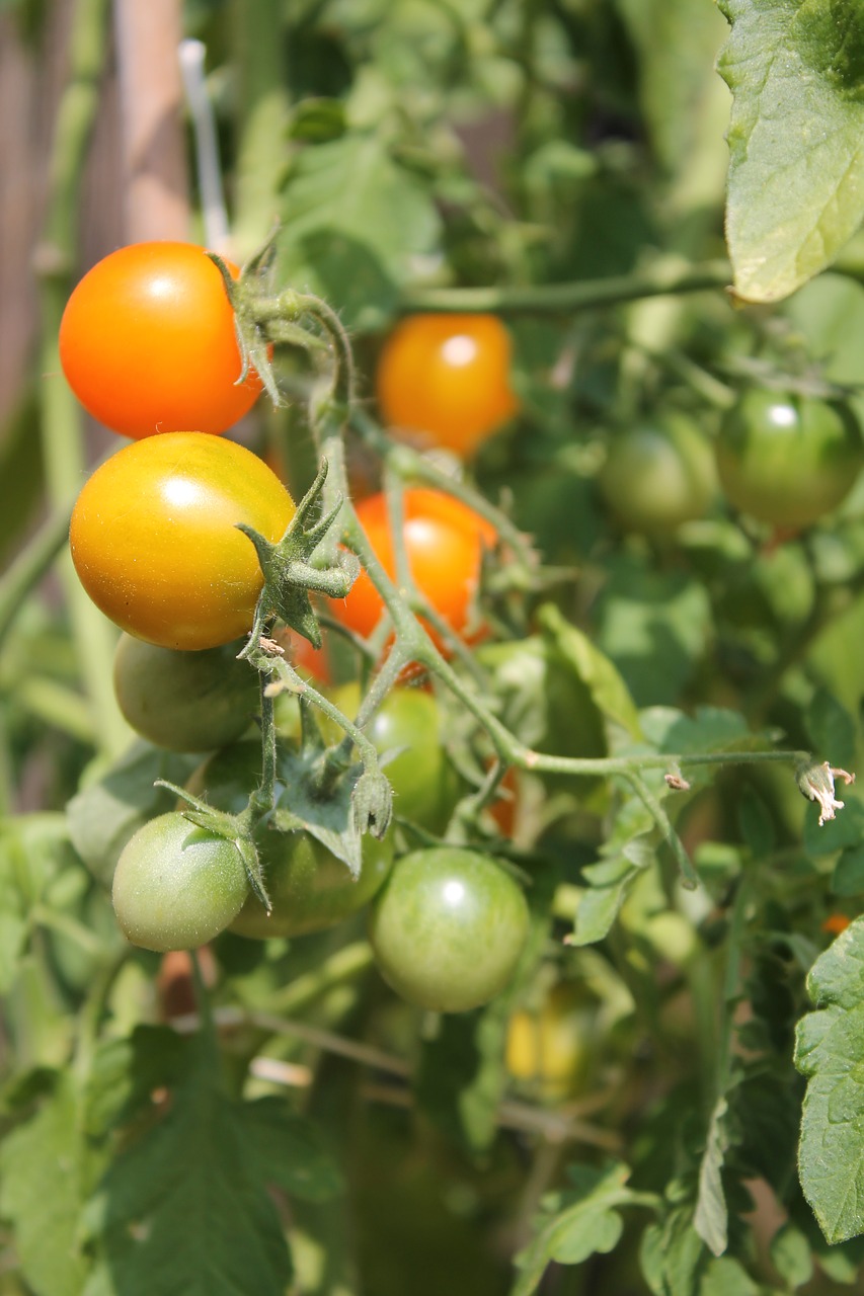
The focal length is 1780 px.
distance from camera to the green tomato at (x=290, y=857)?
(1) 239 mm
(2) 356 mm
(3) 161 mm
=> 1
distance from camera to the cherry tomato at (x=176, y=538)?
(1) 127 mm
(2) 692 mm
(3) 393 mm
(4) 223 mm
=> 4
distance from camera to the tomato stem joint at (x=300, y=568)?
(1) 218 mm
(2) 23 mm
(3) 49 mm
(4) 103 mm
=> 1
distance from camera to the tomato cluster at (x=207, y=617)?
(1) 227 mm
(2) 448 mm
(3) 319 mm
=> 1
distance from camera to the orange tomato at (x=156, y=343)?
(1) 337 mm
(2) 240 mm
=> 2
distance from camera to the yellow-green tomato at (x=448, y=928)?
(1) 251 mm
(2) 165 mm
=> 1
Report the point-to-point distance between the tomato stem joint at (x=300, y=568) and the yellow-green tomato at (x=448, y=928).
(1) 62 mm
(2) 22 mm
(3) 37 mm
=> 1
